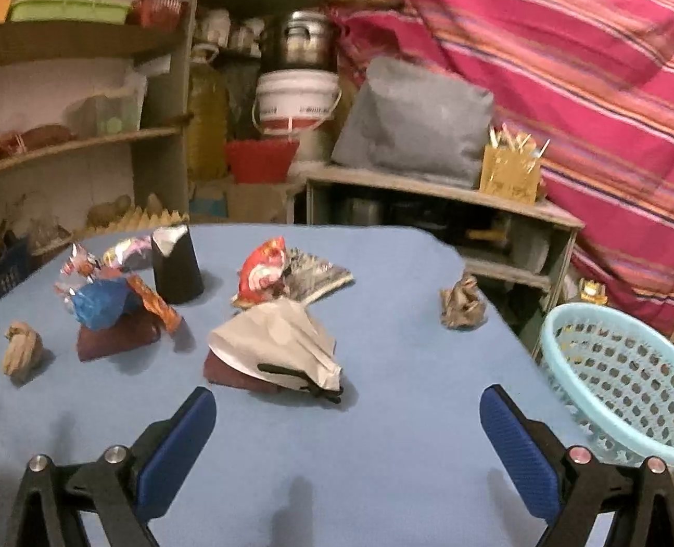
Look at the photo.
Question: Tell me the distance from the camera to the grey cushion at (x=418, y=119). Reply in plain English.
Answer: The photo places the grey cushion at (x=418, y=119) at a depth of 78.3 cm.

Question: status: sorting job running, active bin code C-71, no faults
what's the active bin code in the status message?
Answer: it's C-71

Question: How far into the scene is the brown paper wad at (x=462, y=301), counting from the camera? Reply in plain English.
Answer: The range from the camera to the brown paper wad at (x=462, y=301) is 27.7 cm.

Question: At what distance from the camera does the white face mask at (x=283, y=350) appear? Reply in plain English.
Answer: The distance from the camera to the white face mask at (x=283, y=350) is 19.4 cm.

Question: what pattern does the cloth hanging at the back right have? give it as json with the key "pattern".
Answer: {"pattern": "striped"}

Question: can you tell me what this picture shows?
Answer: a gripper's two jaws reach over a blue table scattered with crumpled wrappers and paper, with cluttered shelves and a hanging cloth behind it.

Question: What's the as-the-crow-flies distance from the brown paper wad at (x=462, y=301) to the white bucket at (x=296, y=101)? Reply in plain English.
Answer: The brown paper wad at (x=462, y=301) and the white bucket at (x=296, y=101) are 92.1 cm apart.

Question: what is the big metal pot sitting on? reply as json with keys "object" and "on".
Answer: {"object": "metal pot", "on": "white bucket"}

